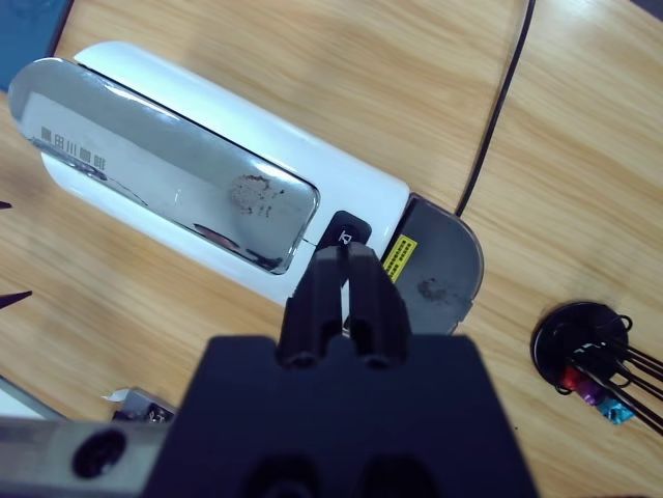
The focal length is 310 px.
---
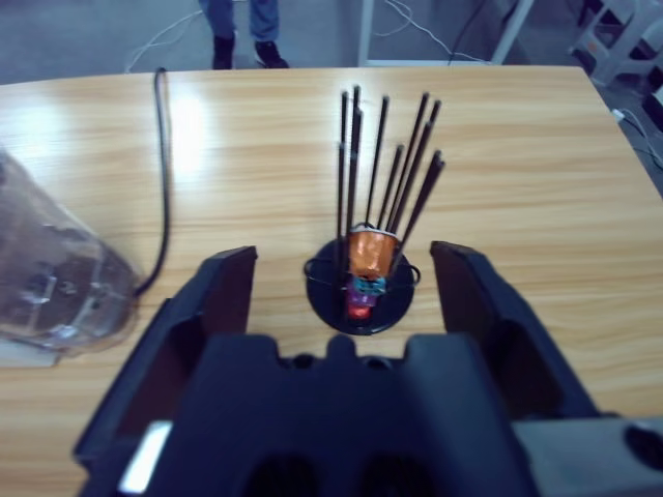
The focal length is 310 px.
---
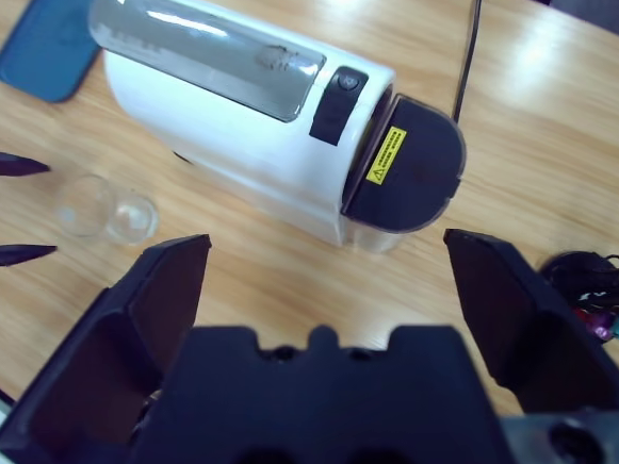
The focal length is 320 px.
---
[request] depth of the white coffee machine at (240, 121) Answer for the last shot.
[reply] 21.4 centimetres
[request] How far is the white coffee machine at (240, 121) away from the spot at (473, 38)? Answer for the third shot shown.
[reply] 37.9 centimetres
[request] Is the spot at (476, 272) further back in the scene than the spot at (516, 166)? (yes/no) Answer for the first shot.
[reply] No
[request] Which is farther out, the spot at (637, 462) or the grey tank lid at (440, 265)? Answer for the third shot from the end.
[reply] The spot at (637, 462)
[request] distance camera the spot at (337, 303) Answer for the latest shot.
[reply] 38.7 centimetres
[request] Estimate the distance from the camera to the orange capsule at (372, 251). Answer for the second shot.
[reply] 19.4 centimetres
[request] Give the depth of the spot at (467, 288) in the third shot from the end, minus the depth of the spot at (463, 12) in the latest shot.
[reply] -23.5 centimetres
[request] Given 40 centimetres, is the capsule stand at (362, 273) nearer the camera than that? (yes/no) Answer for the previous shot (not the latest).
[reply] Yes
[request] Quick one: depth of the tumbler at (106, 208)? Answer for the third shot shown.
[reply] 44.9 centimetres
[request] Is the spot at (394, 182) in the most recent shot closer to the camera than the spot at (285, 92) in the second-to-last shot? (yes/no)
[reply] Yes
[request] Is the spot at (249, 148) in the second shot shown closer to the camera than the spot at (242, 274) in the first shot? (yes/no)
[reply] No
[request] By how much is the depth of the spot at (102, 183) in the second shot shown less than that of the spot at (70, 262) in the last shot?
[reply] 7.9 centimetres
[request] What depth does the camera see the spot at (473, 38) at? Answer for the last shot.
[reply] 42.1 centimetres
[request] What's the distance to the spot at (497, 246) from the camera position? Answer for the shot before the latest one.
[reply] 34.0 centimetres
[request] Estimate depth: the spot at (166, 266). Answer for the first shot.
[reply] 39.1 centimetres
